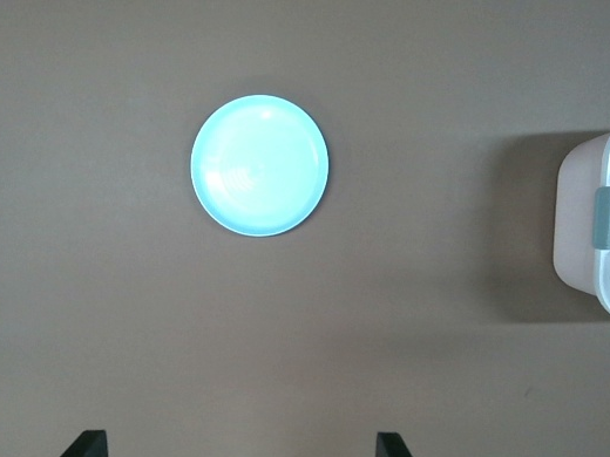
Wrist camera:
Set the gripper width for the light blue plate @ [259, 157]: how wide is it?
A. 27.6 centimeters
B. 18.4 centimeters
B
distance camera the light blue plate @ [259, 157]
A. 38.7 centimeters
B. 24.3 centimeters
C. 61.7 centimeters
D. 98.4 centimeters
C
